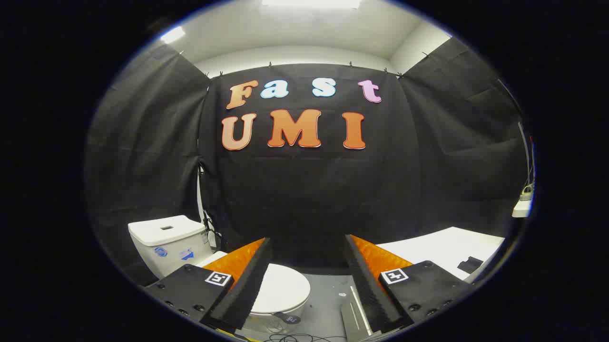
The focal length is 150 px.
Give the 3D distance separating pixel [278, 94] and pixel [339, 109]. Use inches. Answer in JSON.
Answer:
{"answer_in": 22.4}
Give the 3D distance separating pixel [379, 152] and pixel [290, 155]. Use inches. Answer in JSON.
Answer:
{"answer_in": 27.4}
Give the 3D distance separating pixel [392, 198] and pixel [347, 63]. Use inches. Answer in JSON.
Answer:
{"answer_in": 61.8}
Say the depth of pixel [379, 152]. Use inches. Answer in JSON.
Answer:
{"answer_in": 43.3}
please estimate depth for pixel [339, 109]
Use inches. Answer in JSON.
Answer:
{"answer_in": 44.3}
